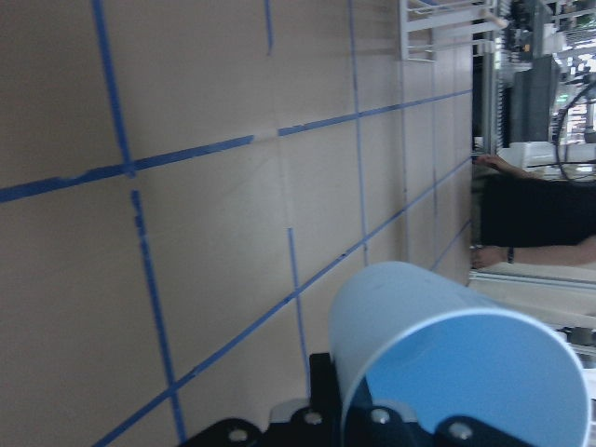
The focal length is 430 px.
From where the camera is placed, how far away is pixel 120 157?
0.41 m

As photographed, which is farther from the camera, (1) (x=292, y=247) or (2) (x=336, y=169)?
(2) (x=336, y=169)

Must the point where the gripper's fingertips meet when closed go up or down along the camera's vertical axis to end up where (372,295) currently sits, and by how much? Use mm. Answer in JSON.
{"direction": "up", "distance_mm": 32}

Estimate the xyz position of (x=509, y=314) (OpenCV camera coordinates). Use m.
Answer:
(0.067, 0.029, 0.138)

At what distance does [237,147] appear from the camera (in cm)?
56.5

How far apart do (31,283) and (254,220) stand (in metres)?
0.31

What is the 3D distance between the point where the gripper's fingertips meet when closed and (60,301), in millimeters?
306

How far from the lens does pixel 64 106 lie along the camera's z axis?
36.3 centimetres

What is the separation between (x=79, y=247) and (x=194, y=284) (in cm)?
15.7

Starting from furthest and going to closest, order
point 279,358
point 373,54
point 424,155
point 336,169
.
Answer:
point 424,155, point 373,54, point 336,169, point 279,358

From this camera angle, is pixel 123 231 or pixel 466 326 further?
pixel 123 231

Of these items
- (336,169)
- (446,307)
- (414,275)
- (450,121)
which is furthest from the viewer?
(450,121)

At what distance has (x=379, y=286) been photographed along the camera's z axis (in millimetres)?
163

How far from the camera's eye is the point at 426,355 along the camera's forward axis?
0.645ft

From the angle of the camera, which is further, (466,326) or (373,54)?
(373,54)

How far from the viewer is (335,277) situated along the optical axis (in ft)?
2.67

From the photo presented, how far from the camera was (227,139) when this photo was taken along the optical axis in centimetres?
54.5

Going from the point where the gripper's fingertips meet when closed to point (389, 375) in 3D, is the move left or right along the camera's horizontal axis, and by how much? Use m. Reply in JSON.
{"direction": "right", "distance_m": 0.028}

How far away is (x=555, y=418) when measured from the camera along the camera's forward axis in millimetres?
150

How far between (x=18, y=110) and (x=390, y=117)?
75.4cm

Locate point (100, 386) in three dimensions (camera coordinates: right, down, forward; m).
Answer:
(-0.195, 0.157, 0.414)

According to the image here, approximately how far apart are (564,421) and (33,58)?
40.8 centimetres

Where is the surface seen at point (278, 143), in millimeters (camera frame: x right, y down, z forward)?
(-35, -120, 655)

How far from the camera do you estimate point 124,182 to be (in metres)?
0.42

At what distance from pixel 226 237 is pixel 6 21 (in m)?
0.32

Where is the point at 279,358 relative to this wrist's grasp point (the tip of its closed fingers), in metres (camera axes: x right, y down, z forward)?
(-0.047, 0.155, 0.516)

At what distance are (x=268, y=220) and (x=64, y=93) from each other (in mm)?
338
